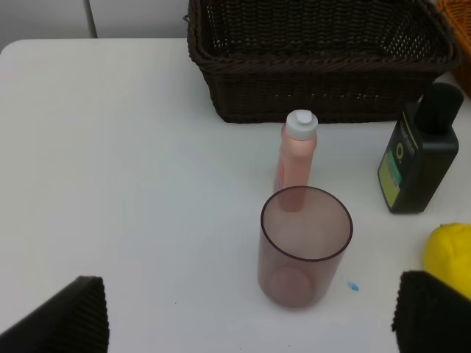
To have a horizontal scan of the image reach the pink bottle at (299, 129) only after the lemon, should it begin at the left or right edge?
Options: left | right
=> right
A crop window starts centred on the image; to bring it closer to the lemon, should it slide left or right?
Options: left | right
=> right
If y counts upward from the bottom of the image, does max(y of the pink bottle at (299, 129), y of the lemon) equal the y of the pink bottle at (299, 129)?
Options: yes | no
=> yes
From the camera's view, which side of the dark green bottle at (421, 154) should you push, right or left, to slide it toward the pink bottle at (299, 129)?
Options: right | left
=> right
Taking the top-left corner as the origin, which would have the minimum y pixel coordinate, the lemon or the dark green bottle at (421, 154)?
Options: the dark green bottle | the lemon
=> the dark green bottle
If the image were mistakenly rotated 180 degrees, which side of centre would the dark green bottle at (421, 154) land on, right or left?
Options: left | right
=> left
